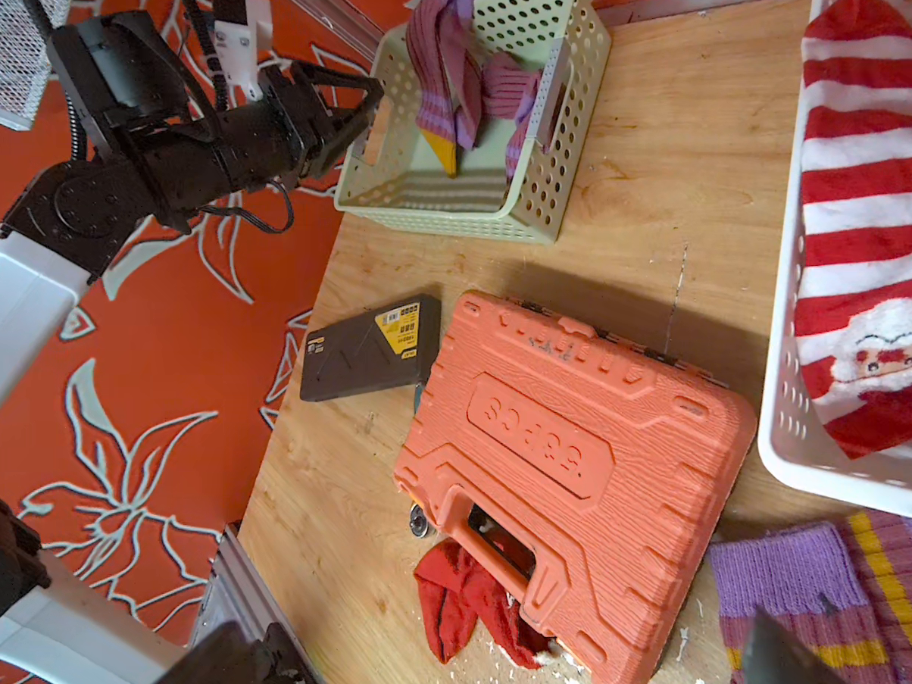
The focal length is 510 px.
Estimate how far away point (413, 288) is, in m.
0.612
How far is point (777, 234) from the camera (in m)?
0.352
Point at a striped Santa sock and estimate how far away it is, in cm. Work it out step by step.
Pixel: (889, 190)
Opposite edges: (894, 8), (897, 444)
Span in pixels = √((897 − 894)² + (444 − 8)²) = 436 px
Physical span ≈ 21.4 cm
Depth = focal length × physical span / span in pixels = 510 × 21.4 / 436 = 25.0 cm
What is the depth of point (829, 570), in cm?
28.4
